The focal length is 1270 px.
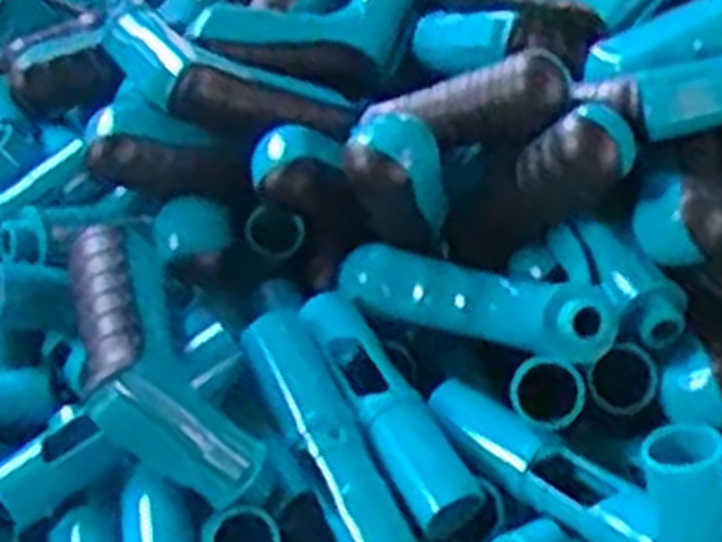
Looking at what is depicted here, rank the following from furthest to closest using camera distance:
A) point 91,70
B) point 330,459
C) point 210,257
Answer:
point 91,70
point 210,257
point 330,459

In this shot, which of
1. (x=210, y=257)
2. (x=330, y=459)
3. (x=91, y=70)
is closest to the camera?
(x=330, y=459)

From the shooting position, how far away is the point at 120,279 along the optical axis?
0.556 m

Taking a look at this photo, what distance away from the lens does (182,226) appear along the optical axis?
2.043 feet

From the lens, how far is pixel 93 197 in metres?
0.657

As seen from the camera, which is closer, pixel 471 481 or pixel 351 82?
pixel 471 481

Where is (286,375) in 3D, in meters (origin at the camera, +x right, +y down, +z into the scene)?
(-0.032, 0.046, 0.556)

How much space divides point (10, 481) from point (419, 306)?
19.6cm

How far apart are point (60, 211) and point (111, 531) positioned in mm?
177

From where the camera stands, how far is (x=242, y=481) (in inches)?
20.95

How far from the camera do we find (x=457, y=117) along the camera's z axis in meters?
0.596

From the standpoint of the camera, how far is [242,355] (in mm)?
583

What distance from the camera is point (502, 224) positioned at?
2.052 ft

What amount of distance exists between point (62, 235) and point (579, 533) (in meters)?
0.289

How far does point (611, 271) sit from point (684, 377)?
2.56 inches

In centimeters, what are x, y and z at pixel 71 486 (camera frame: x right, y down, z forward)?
(-12.6, 9.4, 55.8)

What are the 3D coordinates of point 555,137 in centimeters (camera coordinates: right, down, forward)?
(8.5, -5.8, 55.2)

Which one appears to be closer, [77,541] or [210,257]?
[77,541]

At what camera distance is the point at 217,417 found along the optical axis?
0.545 meters

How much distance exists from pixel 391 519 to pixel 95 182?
0.245 m

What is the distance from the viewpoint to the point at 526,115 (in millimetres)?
580

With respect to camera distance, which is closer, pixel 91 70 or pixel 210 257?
pixel 210 257

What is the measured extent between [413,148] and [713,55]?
0.157 metres
